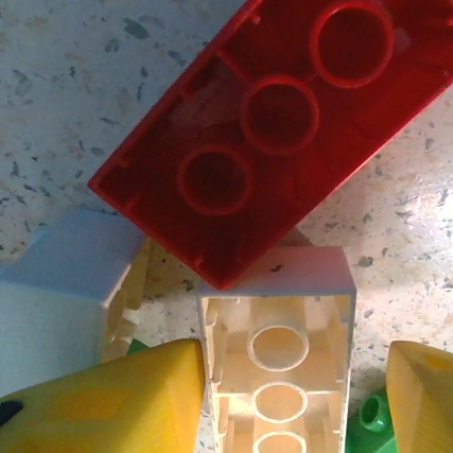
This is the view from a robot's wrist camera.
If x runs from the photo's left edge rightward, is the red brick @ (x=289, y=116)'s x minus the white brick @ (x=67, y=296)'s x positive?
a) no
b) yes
b
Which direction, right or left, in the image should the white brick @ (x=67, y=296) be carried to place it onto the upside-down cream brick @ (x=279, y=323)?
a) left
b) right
b
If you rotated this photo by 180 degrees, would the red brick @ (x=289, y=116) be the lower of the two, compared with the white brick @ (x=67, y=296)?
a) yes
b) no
a
